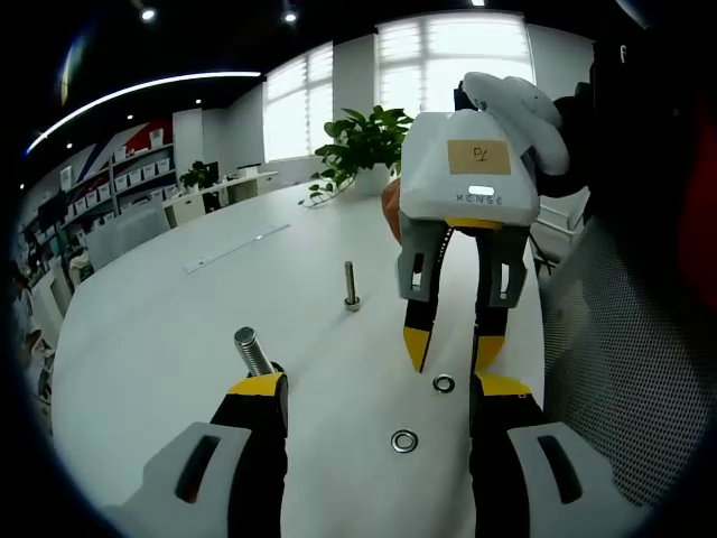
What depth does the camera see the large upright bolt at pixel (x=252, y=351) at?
14.7 cm
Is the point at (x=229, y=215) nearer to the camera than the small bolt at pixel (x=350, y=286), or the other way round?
the small bolt at pixel (x=350, y=286)
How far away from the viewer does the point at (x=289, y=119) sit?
306.7 cm
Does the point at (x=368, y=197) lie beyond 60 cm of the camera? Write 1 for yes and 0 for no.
1
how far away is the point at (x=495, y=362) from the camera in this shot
19.7 cm
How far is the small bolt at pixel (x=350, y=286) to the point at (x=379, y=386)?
11.8 cm
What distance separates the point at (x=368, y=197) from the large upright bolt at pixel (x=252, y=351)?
79.7 cm
